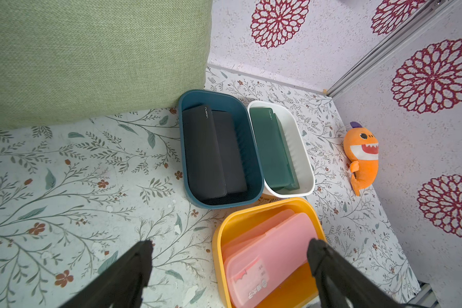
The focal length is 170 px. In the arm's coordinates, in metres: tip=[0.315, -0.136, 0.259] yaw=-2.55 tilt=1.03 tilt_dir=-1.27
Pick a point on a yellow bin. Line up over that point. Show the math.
Yellow bin: at (294, 293)
Going straight down, the gripper lands at: (171, 250)
Offset right in the picture ≈ 0.219 m
Offset up in the picture ≈ -0.064 m
Picture right, in the arm's axes = (cos(yaw), sin(yaw)) = (cos(-2.55), sin(-2.55)) = (-0.830, -0.558)
Picture up, in the arm's axes = (-sin(yaw), cos(yaw)) = (0.558, -0.830)
Move = offset right × picture right + offset up × picture up = 0.219 × (-0.830, -0.558) + (-0.064) × (0.558, -0.830) = (-0.217, -0.069) m
Target = tip + move = (0.315, -0.136) + (-0.217, -0.069) = (0.098, -0.205) m
Length of the move = √((-0.217)² + (-0.069)²) = 0.228 m
Lined up already (within 0.02 m)? 0.228 ≥ 0.02, so no
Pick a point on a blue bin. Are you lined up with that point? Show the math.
Blue bin: at (222, 102)
Going straight down, the gripper lands at: (171, 250)
Offset right in the picture ≈ 0.061 m
Offset up in the picture ≈ 0.297 m
Picture right, in the arm's axes = (cos(yaw), sin(yaw)) = (cos(-2.55), sin(-2.55)) = (-0.830, -0.558)
Picture up, in the arm's axes = (-sin(yaw), cos(yaw)) = (0.558, -0.830)
Move = offset right × picture right + offset up × picture up = 0.061 × (-0.830, -0.558) + 0.297 × (0.558, -0.830) = (0.115, -0.281) m
Target = tip + move = (0.315, -0.136) + (0.115, -0.281) = (0.430, -0.417) m
Length of the move = √(0.115² + (-0.281)²) = 0.304 m
Lined up (within 0.02 m)? 0.304 ≥ 0.02, so no
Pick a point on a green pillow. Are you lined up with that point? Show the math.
Green pillow: at (97, 57)
Going straight down, the gripper lands at: (171, 250)
Offset right in the picture ≈ -0.142 m
Offset up in the picture ≈ 0.196 m
Picture right, in the arm's axes = (cos(yaw), sin(yaw)) = (cos(-2.55), sin(-2.55)) = (-0.830, -0.558)
Picture up, in the arm's axes = (-sin(yaw), cos(yaw)) = (0.558, -0.830)
Move = offset right × picture right + offset up × picture up = -0.142 × (-0.830, -0.558) + 0.196 × (0.558, -0.830) = (0.227, -0.083) m
Target = tip + move = (0.315, -0.136) + (0.227, -0.083) = (0.542, -0.219) m
Length of the move = √(0.227² + (-0.083)²) = 0.242 m
Lined up (within 0.02 m)? 0.242 ≥ 0.02, so no
